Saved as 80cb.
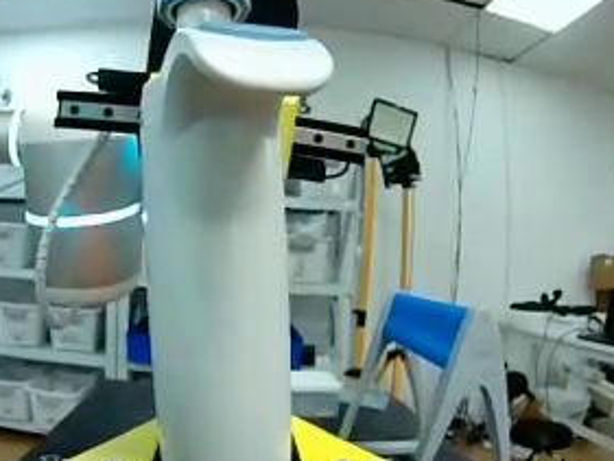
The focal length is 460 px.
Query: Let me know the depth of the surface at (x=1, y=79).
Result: 2.54 metres
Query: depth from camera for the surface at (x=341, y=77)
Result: 2.92 metres
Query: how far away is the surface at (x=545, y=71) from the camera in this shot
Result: 3.24 metres
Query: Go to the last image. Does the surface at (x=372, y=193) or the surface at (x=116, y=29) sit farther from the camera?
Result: The surface at (x=116, y=29)
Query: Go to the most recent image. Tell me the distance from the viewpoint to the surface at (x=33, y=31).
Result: 2.60 metres
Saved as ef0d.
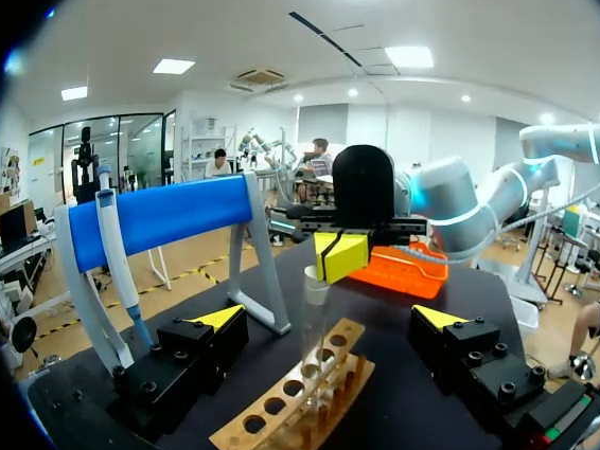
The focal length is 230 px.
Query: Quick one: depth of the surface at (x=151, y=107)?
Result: 4.17 metres
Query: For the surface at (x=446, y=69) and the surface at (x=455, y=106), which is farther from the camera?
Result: The surface at (x=455, y=106)
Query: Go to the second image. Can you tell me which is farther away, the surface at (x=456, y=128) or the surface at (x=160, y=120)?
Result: The surface at (x=160, y=120)
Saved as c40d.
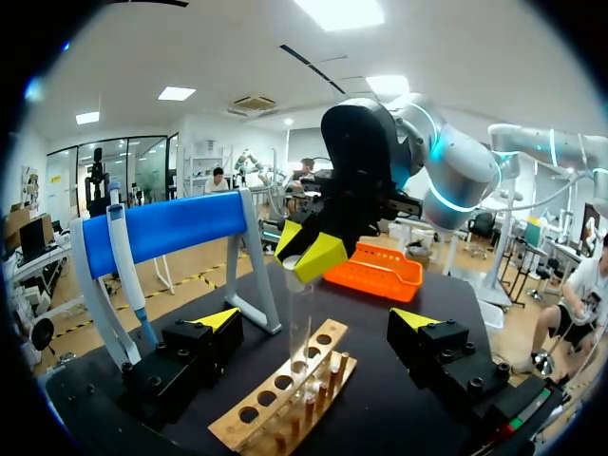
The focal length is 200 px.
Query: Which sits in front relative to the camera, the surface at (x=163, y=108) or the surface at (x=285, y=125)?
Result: The surface at (x=163, y=108)
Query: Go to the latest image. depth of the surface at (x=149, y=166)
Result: 3.92 metres
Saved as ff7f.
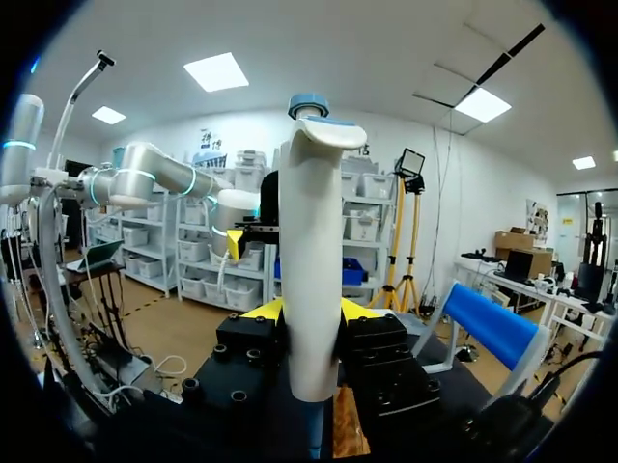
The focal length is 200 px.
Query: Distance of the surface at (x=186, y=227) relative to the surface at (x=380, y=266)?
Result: 2.27 metres
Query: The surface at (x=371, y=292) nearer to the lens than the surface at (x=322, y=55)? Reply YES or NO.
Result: NO
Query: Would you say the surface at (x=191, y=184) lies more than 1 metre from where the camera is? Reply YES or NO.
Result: NO
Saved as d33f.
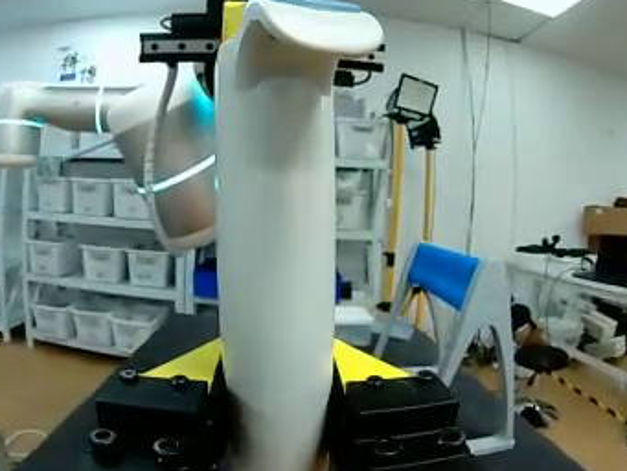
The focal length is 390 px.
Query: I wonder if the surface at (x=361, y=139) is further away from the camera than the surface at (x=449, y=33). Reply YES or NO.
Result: NO
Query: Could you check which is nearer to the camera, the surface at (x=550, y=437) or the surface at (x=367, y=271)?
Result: The surface at (x=550, y=437)
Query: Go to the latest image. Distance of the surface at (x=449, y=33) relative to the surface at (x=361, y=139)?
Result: 1.49 metres
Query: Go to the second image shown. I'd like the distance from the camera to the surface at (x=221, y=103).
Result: 4.38 metres
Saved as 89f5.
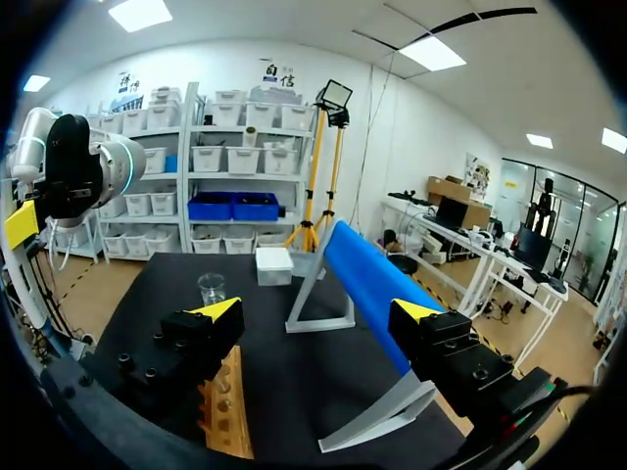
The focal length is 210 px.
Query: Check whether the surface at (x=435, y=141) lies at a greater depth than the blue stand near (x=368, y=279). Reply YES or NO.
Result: YES
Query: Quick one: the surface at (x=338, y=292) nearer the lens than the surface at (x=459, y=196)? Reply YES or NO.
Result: YES
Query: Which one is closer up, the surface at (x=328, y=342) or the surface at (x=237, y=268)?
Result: The surface at (x=328, y=342)
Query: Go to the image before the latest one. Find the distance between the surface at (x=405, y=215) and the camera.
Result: 2.78 metres
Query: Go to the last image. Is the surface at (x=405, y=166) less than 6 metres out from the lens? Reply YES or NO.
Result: YES
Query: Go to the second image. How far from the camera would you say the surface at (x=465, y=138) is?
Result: 3.71 metres
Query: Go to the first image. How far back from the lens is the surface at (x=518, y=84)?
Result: 3.18 metres
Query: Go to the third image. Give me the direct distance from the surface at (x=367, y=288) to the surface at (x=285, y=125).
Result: 6.03 metres
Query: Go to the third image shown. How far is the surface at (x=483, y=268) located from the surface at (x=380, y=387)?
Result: 3.46 metres
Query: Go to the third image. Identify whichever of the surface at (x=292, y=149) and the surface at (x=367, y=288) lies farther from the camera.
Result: The surface at (x=292, y=149)
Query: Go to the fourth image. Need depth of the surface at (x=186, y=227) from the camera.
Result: 2.00 metres
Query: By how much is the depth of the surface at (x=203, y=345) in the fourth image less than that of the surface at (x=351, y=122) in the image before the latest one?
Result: 0.88 metres
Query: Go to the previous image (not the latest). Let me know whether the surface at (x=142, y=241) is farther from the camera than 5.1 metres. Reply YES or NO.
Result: NO
